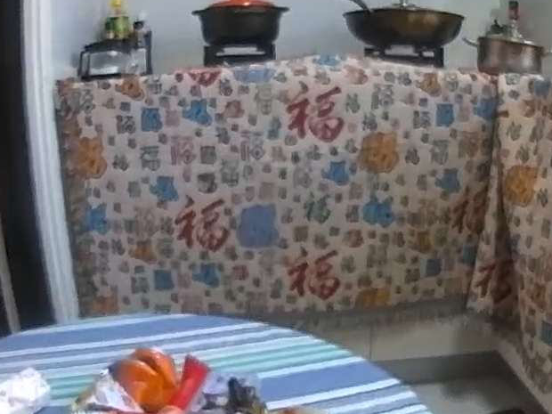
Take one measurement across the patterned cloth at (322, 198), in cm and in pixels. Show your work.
Actual size ≈ 57.6 cm
Endpoints: (311, 317), (337, 57)
Apparent size = √((337 − 311)² + (317 − 57)²) = 261 px
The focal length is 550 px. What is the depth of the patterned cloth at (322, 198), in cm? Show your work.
Depth = focal length × actual size ÷ apparent size = 550 × 57.6 ÷ 261 = 121.4 cm
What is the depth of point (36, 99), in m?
0.97
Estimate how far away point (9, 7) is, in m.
0.89
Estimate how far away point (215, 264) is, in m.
1.19
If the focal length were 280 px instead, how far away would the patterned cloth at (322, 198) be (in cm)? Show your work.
Depth = focal length × actual size ÷ apparent size = 280 × 57.6 ÷ 261 = 61.8 cm
